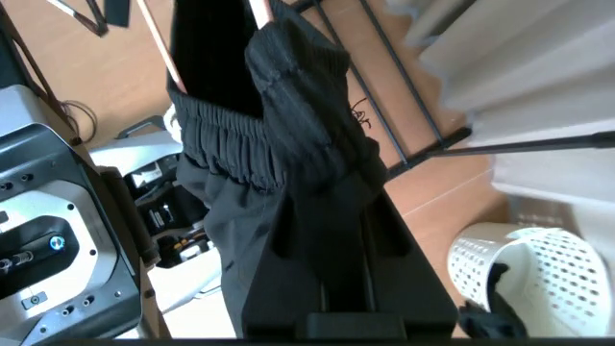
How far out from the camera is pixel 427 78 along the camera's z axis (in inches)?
48.79

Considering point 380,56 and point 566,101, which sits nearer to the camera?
point 566,101

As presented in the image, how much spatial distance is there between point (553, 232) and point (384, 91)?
0.730m

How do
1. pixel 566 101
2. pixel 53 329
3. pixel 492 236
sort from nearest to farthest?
pixel 53 329, pixel 566 101, pixel 492 236

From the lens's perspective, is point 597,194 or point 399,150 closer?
point 597,194

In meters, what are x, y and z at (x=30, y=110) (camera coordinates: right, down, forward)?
(-0.333, -0.076, 0.373)

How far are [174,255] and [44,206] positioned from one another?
73.9cm

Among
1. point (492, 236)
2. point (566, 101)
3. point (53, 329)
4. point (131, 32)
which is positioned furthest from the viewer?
point (131, 32)

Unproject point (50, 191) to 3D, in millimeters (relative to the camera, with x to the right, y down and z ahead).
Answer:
(-320, 24, 387)

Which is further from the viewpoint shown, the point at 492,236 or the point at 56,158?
the point at 492,236

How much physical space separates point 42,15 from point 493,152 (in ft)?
5.429

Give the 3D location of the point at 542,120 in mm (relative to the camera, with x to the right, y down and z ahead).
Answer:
(633, -138, 823)

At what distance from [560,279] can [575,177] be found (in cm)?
47.1

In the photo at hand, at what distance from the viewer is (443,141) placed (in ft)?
4.033

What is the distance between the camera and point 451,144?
122.0 cm

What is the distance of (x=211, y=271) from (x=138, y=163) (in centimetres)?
42.0

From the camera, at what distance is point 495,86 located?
922 millimetres

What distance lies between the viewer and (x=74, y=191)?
15.57 inches

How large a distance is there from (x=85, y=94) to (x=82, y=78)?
0.065 meters

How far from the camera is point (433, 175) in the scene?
125.5 centimetres

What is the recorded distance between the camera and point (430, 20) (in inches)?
40.78

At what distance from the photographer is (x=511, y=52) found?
2.670 ft

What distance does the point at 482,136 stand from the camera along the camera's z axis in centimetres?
112.3
